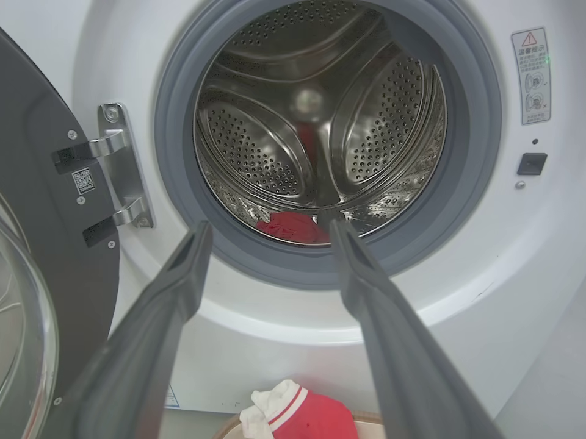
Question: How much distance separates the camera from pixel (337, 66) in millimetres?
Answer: Approx. 640 millimetres

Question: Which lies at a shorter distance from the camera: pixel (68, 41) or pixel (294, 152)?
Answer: Pixel (68, 41)

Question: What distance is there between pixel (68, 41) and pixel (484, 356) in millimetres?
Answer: Approx. 594 millimetres

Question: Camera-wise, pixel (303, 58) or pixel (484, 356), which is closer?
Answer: Pixel (484, 356)

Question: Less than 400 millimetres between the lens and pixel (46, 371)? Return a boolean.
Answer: True

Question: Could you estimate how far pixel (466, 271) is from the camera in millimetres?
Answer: Approx. 367 millimetres

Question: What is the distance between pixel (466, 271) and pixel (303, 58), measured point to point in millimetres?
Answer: Approx. 507 millimetres

